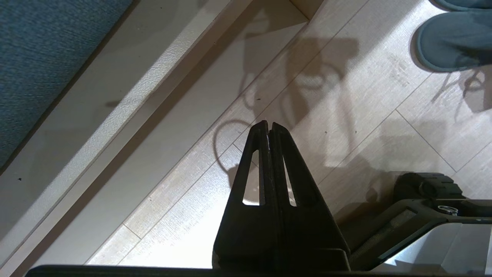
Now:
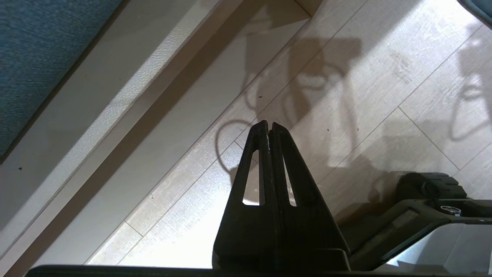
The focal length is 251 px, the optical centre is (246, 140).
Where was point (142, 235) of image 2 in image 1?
[140, 238]
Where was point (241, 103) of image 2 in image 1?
[240, 105]
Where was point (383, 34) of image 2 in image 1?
[381, 36]
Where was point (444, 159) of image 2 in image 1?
[441, 161]
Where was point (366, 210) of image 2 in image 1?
[364, 212]
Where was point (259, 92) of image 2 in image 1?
[257, 95]
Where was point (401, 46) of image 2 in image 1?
[398, 49]
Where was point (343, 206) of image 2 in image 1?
[342, 205]
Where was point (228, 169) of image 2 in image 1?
[227, 171]
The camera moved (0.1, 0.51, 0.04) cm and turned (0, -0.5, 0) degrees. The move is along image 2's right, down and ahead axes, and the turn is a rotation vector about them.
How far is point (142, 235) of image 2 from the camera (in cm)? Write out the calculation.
Match in image 1: (140, 238)
Lens distortion: small
Corrected for the turn = (140, 238) rotated by (0, 0.5, 0) degrees = (143, 238)
Disparity in y = 238 - 235 = 3 px, too small to triangulate
Depth by eye ≈ 56.9 cm
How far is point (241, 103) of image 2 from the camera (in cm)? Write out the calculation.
Match in image 1: (240, 105)
Lens distortion: small
Corrected for the turn = (240, 105) rotated by (0, 0.5, 0) degrees = (242, 105)
Disparity in y = 105 - 103 = 2 px, too small to triangulate
Depth by eye ≈ 52.6 cm
